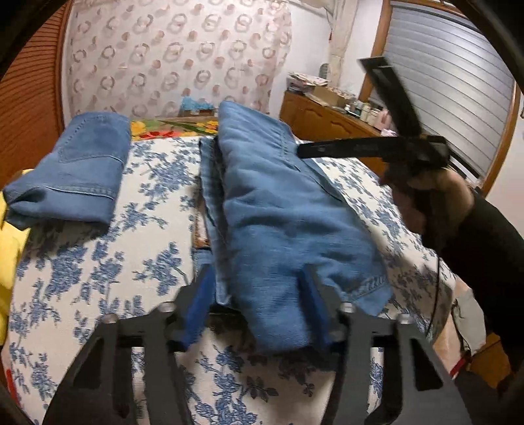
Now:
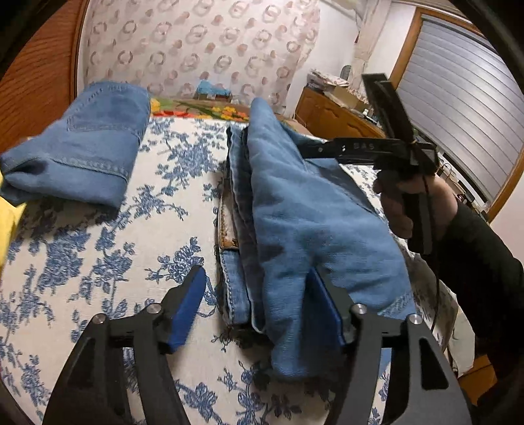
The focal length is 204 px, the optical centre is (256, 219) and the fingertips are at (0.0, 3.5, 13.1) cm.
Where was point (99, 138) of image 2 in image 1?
[87, 166]
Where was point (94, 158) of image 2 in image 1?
[84, 183]
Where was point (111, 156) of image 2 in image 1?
[99, 180]
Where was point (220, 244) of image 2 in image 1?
[194, 244]
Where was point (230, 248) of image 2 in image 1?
[202, 247]
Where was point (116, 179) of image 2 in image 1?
[105, 200]
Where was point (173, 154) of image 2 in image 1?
[153, 173]
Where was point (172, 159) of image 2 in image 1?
[153, 178]
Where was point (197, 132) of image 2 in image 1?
[175, 150]
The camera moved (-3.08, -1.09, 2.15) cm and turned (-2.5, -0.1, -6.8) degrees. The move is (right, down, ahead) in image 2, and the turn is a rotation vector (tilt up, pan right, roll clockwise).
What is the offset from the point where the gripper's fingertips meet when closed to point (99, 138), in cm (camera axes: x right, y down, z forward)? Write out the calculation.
In image 1: (87, 166)
Lens distortion: too large to triangulate
Depth: about 16.2 cm
Right of the camera: about -17.5 cm
Down from the camera: about -9.1 cm
From the fingertips = (right, down, depth) - fingertips = (-17.5, -9.1, 16.2) - (0.0, 3.5, 13.1) = (-17.5, -12.6, 3.1) cm
Between the fingers? no
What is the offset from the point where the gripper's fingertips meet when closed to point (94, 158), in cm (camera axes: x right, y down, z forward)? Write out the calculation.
In image 1: (84, 183)
Lens distortion: too large to triangulate
Depth: about 14.4 cm
Right of the camera: about -15.8 cm
Down from the camera: about -6.0 cm
From the fingertips = (right, down, depth) - fingertips = (-15.8, -6.0, 14.4) - (0.0, 3.5, 13.1) = (-15.8, -9.5, 1.3) cm
Between the fingers? no
